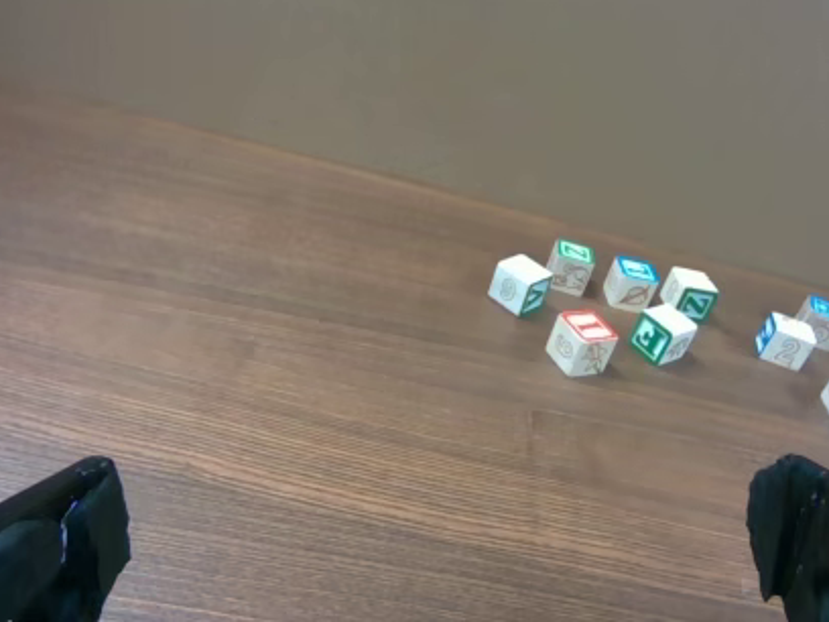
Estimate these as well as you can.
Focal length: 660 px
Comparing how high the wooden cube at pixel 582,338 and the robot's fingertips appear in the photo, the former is higher.
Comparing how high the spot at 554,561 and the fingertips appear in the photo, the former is lower.
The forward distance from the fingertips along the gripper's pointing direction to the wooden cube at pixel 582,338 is 27.7 centimeters.
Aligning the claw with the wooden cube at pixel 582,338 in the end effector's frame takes 8.1 centimeters right and 15.4 centimeters down.
